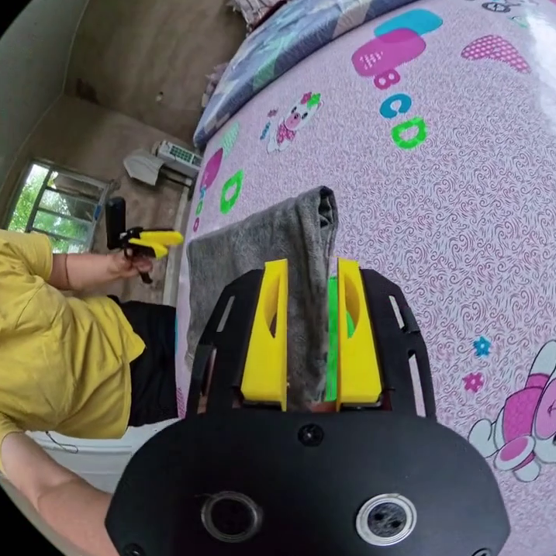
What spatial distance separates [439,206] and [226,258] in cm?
28.6

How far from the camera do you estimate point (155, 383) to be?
0.55 m

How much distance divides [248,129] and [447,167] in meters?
0.47

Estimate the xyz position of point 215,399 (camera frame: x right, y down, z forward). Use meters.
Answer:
(-0.020, 0.038, 0.062)

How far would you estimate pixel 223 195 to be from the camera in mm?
467

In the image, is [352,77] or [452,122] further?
[352,77]

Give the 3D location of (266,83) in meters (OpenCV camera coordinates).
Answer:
(-0.050, -0.515, 0.444)

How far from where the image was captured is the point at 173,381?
57.3 cm

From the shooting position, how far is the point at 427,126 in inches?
6.07

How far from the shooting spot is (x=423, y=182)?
15.8 centimetres

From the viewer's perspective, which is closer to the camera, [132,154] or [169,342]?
[169,342]

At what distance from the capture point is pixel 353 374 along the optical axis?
0.06m

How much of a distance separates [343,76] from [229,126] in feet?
1.41

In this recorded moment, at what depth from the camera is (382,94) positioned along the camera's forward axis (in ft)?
0.65

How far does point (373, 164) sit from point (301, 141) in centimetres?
15.2

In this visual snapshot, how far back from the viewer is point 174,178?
10.056 feet

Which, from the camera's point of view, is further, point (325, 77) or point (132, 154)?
point (132, 154)

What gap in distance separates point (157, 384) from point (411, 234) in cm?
69.8

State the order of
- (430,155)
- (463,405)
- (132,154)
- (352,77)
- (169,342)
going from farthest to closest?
1. (132,154)
2. (169,342)
3. (352,77)
4. (430,155)
5. (463,405)

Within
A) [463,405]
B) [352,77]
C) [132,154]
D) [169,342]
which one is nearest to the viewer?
[463,405]

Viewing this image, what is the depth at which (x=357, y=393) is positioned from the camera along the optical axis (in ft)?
0.19

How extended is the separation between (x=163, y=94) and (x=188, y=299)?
11.856 feet

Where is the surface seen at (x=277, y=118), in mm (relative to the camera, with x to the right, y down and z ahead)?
(-11, -324, 375)
